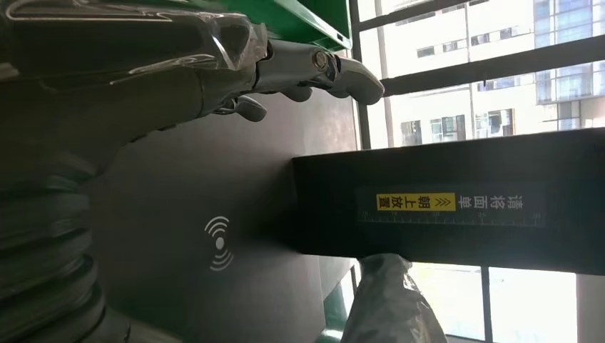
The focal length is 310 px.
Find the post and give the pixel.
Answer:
[449, 204]

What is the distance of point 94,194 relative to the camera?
19.8cm

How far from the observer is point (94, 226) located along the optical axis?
0.638ft

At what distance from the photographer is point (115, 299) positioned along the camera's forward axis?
7.88 inches
